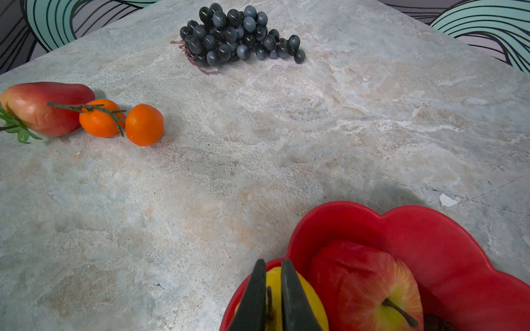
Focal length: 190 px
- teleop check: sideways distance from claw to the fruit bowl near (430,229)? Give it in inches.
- 5.4 inches to the right
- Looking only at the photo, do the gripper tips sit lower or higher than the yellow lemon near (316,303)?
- higher
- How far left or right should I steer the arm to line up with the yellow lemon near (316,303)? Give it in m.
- 0.024 metres to the right
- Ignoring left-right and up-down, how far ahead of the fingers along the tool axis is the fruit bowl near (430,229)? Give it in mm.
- 55 millimetres
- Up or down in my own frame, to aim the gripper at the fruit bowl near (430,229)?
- down
